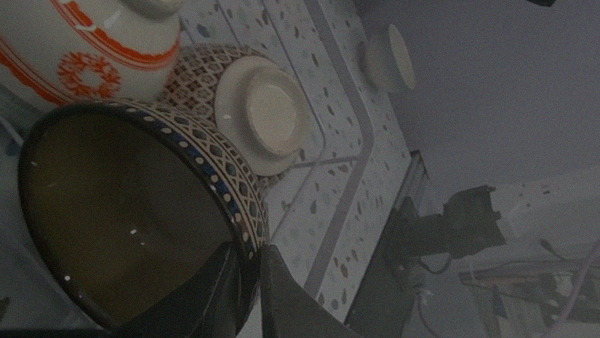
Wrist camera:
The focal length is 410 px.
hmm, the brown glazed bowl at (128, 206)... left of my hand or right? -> left
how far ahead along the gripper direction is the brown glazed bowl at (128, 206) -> 33 mm
